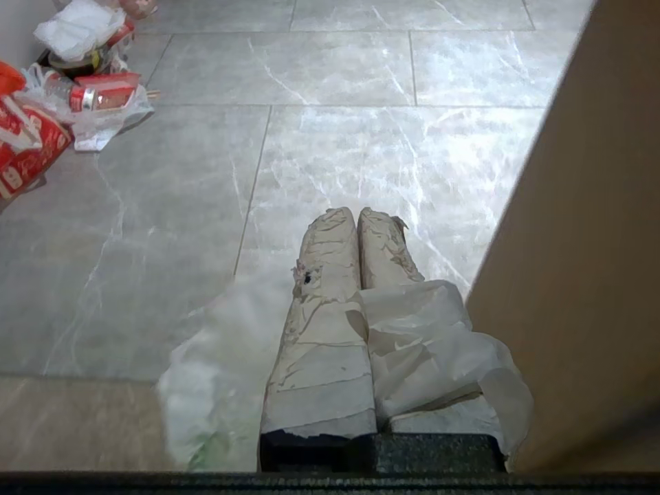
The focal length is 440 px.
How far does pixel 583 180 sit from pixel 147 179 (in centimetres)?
104.9

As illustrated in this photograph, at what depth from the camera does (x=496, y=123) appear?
3.892 ft

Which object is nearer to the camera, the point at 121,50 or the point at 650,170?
the point at 650,170

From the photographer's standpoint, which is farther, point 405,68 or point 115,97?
point 405,68

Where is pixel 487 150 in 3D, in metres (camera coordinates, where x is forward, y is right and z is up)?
(1.126, 0.391, 0.243)

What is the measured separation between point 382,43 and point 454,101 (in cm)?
35.7

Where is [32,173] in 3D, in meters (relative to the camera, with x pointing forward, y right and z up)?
(1.087, -0.746, 0.185)

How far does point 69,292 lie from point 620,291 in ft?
3.19

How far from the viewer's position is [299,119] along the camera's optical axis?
1.22 m

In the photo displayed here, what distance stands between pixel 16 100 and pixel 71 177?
0.21 m

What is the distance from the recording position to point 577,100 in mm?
246

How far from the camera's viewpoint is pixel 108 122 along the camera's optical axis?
1.19 m

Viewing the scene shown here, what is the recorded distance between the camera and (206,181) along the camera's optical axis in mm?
1084

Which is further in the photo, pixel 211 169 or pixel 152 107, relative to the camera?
pixel 152 107

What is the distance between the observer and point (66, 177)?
1.11 m

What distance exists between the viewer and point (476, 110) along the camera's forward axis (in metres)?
1.22

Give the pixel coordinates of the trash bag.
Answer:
(425,344)

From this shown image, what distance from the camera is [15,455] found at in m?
0.72
